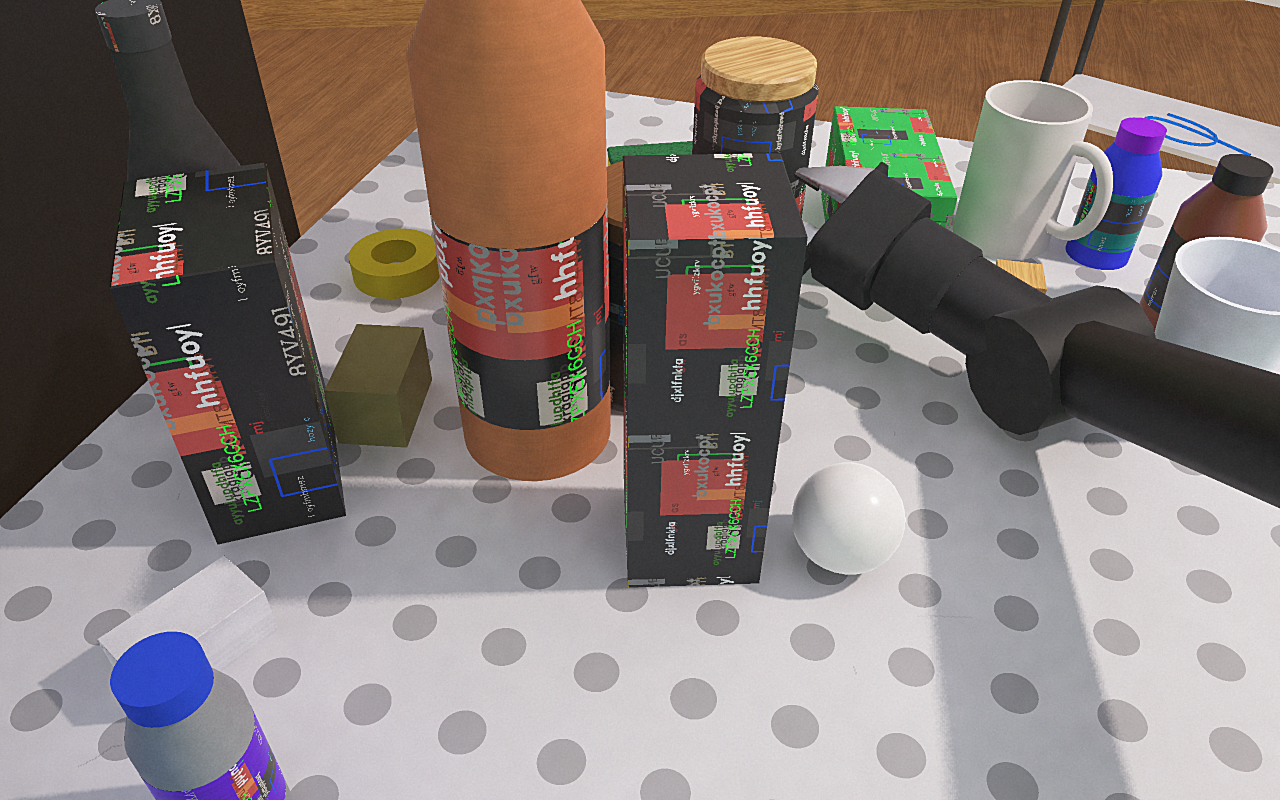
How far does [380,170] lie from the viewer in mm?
831

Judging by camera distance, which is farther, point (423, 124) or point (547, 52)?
point (423, 124)

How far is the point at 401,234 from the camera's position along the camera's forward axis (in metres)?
0.720

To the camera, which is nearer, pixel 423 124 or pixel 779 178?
pixel 779 178

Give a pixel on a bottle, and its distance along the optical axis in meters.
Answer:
(1126, 196), 0.686 meters

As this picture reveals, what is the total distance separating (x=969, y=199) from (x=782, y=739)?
45.7 centimetres

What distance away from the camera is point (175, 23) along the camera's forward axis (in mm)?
945

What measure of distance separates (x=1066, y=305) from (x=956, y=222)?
0.225 meters

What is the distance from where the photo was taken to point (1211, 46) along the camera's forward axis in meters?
3.245

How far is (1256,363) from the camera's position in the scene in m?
0.543

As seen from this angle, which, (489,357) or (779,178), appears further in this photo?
(489,357)

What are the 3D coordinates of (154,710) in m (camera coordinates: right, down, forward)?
(-0.162, 0.104, 0.328)

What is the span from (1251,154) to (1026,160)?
5.393ft

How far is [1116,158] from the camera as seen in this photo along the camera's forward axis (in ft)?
2.239

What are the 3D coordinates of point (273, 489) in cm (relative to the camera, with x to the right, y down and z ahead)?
(-19.0, 4.6, 50.9)

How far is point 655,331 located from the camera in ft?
1.292

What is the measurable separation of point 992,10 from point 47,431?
3447 millimetres

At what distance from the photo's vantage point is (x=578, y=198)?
0.454m
